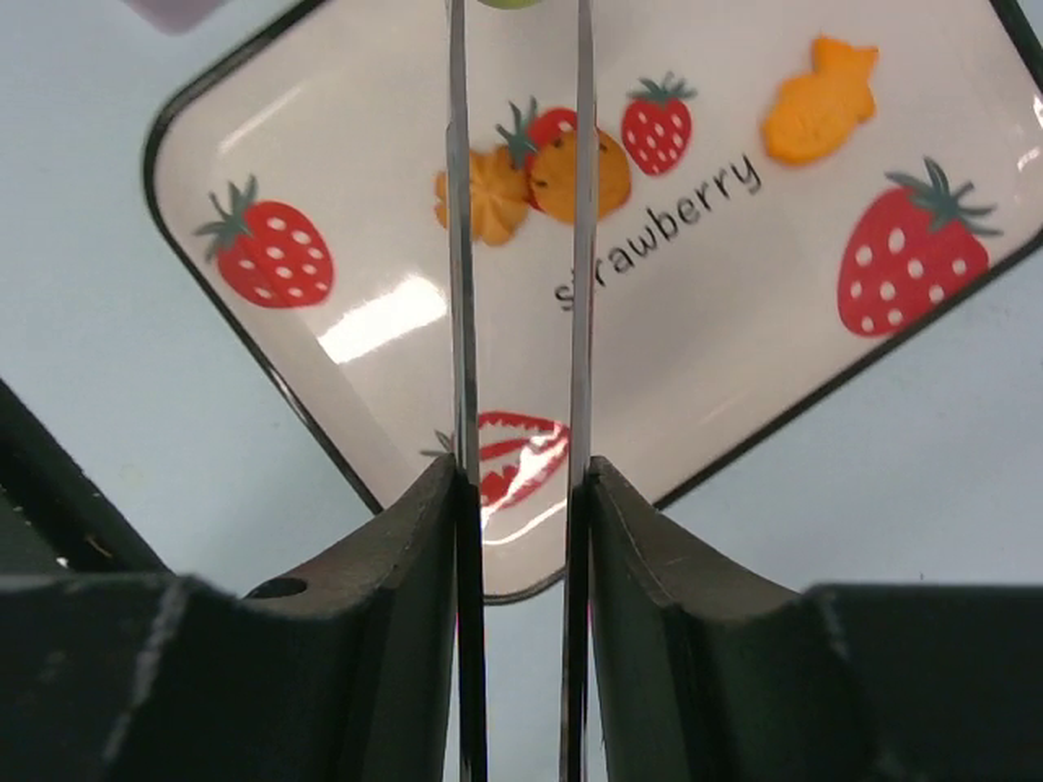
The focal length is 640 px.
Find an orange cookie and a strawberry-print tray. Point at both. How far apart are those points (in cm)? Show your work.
Orange cookie: pixel (820, 106), depth ≈ 27.3 cm
Strawberry-print tray: pixel (823, 166), depth ≈ 28.8 cm
Gap in the image plane ≈ 2.2 cm
Depth gap = 28.8 − 27.3 = 1.5 cm
Distance = √(gap in the image plane² + depth gap²) = √(2.2² + 1.5²) = 2.7 cm
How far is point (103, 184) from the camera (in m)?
0.280
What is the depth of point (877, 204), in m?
0.290
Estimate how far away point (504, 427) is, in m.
0.298
